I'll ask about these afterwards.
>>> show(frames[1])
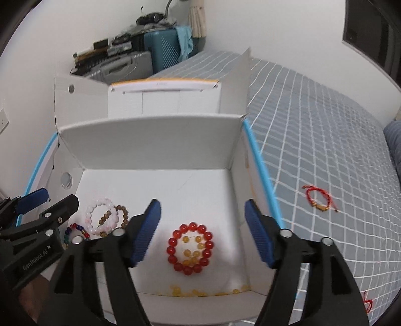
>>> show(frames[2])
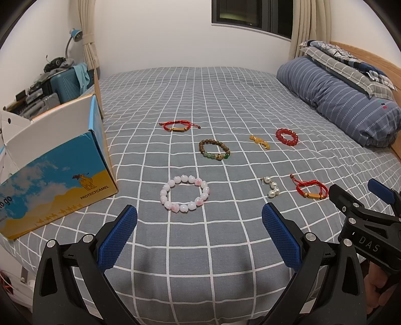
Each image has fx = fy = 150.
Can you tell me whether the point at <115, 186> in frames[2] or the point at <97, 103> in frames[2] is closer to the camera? In the comparison between the point at <115, 186> in frames[2] and the point at <97, 103> in frames[2], the closer to the camera is the point at <115, 186> in frames[2].
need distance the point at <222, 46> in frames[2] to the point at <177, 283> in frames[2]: In the real scene, the point at <222, 46> in frames[2] and the point at <177, 283> in frames[2] are separated by 52.6 in, point to point.
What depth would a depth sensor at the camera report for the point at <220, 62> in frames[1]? The scene depth at the point at <220, 62> in frames[1] is 31.3 in.
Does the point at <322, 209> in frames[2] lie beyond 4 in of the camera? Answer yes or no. yes
